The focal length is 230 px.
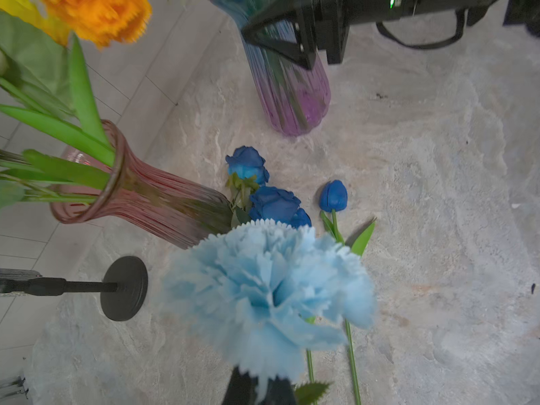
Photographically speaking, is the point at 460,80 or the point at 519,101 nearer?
the point at 519,101

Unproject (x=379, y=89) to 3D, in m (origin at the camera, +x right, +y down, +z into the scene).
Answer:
(0.167, -0.161, 0.356)

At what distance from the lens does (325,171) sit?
35.2 cm

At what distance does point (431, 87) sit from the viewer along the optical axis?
328 mm

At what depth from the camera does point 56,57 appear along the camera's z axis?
0.18 m

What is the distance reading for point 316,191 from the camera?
13.70 inches

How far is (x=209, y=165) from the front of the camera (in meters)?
0.45

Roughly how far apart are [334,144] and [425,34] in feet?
0.66

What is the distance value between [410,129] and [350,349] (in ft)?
0.93

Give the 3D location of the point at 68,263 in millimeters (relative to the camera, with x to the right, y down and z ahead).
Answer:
(-457, 129, 499)

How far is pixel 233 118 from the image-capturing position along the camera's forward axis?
1.491ft

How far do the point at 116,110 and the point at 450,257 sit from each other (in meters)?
0.61

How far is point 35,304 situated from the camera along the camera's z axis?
0.47 m

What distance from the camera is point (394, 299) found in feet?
0.89

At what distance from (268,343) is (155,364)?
0.41 m

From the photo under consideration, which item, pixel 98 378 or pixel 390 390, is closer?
pixel 390 390

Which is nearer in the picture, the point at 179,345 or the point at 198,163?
the point at 179,345
